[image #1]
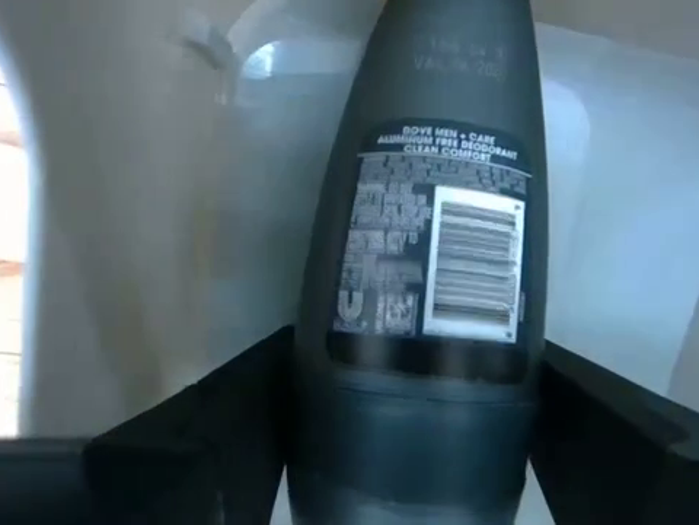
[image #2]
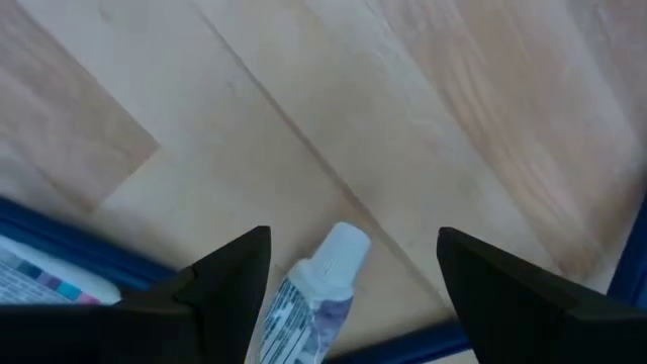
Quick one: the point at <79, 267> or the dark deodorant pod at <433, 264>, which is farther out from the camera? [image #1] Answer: Farther: the point at <79, 267>
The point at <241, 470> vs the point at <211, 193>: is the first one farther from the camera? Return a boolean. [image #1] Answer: false
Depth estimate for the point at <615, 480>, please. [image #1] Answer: About 6.6cm from the camera.
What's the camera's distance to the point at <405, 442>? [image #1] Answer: 7.2cm, roughly.
